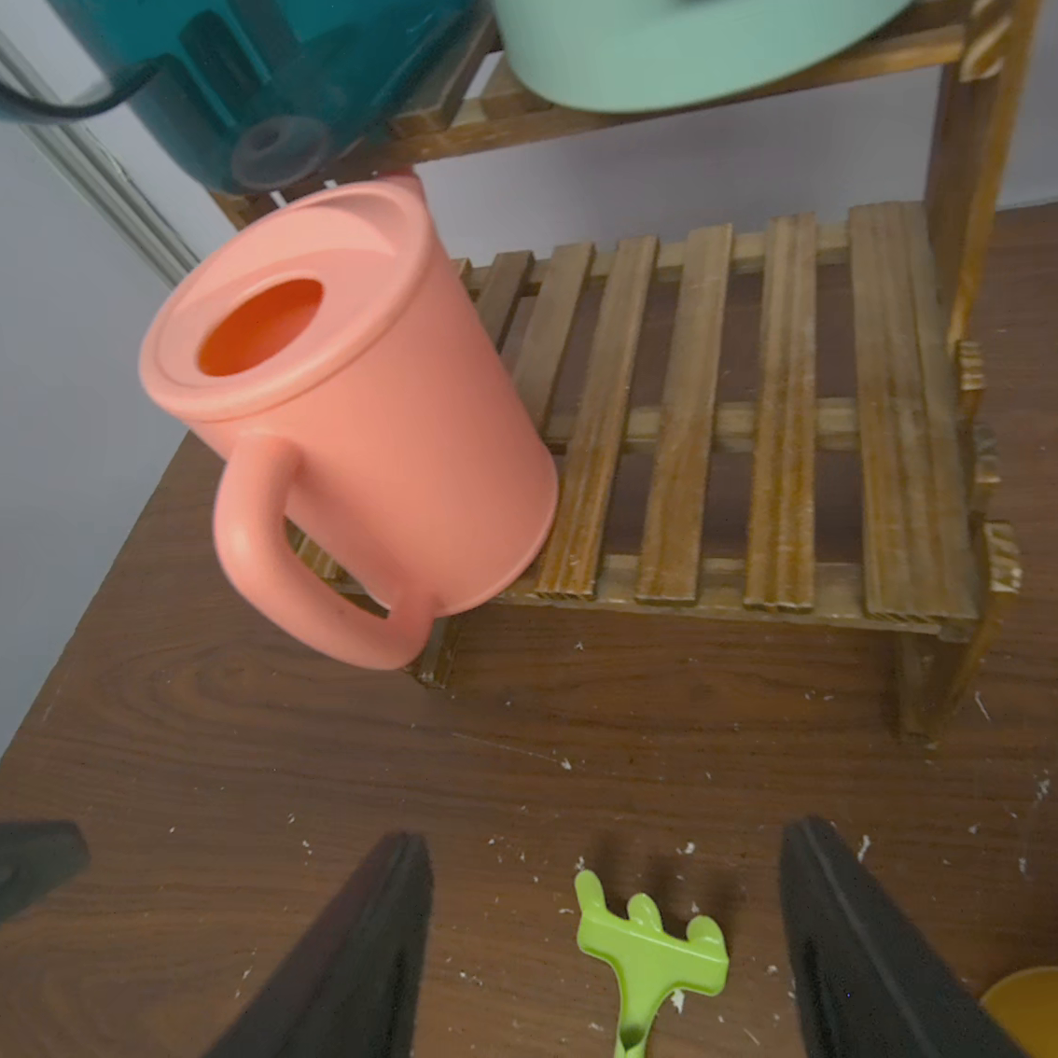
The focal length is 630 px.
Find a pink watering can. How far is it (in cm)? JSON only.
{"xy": [322, 360], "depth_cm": 16.5}
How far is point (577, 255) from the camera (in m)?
0.33
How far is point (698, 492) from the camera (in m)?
0.24
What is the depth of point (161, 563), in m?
0.57
